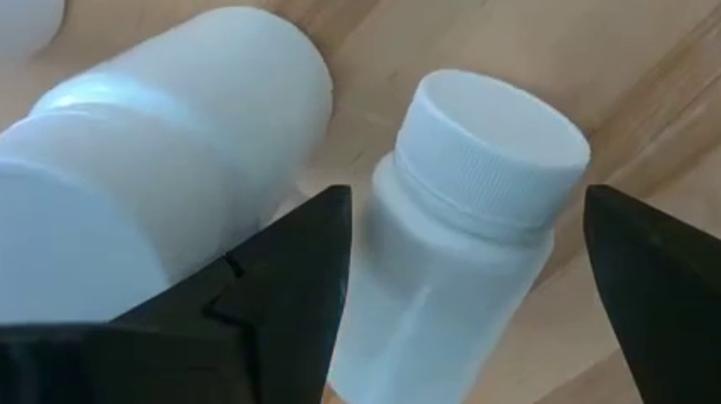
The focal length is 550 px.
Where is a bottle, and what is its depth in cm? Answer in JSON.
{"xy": [474, 180], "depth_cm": 10.0}
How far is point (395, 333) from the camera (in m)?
0.113
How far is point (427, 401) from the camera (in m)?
0.121
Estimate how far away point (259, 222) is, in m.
0.098
